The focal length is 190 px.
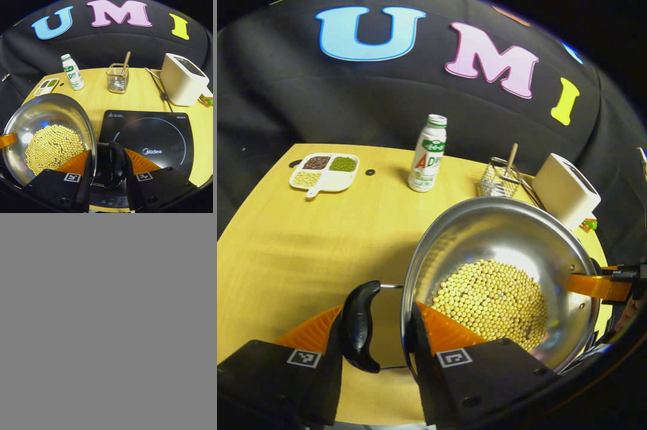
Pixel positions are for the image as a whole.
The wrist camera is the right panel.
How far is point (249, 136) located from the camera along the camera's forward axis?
392mm

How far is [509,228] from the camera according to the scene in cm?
25.2

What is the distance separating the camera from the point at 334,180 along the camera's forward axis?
1.257 feet

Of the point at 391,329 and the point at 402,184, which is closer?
the point at 391,329

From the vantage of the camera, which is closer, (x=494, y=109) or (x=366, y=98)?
(x=366, y=98)

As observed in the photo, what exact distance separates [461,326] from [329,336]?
0.257 ft

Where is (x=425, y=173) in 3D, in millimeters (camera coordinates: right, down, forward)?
(-11, -102, 417)

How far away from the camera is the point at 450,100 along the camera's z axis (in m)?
0.54

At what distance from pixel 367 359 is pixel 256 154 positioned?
2.667 feet

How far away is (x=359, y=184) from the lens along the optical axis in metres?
0.42

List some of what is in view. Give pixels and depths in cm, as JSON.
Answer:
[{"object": "steel pot", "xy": [500, 233], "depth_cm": 25.1}, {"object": "wooden table", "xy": [283, 251], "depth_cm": 24.7}]

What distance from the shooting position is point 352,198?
0.38 meters

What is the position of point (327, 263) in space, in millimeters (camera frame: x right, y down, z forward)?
(-164, 89, 263)

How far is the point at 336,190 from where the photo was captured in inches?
14.57

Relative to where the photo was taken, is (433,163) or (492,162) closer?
(433,163)

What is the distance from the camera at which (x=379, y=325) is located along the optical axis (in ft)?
0.71

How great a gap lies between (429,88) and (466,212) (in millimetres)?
535

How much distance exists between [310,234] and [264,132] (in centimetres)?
53.2
